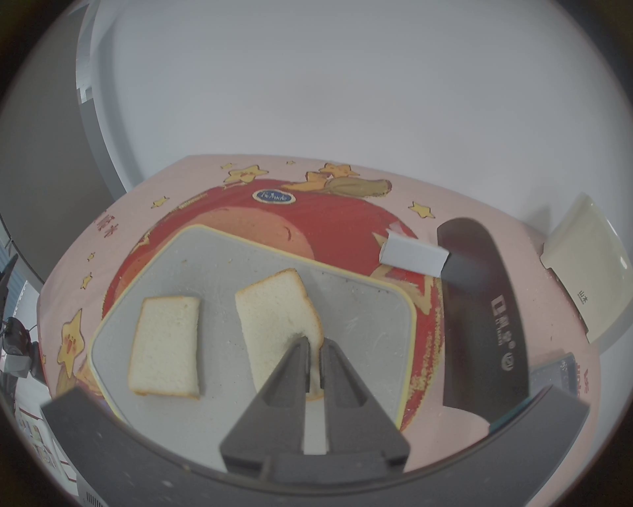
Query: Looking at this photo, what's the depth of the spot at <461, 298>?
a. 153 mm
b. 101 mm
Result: b. 101 mm
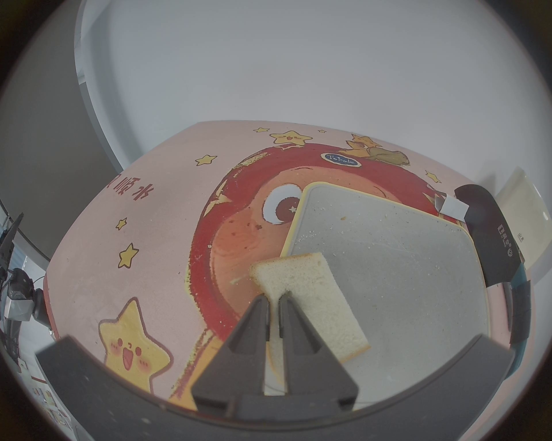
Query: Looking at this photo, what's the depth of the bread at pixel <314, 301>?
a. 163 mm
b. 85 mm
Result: b. 85 mm
